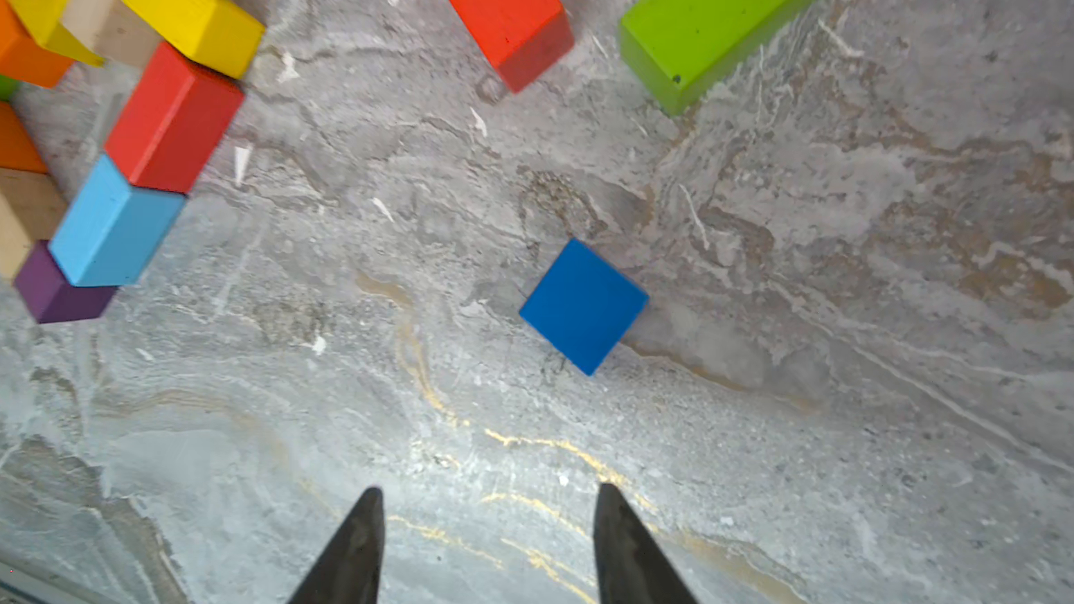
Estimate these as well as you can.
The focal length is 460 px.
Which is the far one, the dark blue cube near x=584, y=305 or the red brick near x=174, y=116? the red brick
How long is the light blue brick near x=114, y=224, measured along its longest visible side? 5.7 centimeters
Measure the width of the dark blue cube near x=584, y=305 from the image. 3.0 centimeters
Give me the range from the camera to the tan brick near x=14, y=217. 24.0 centimeters
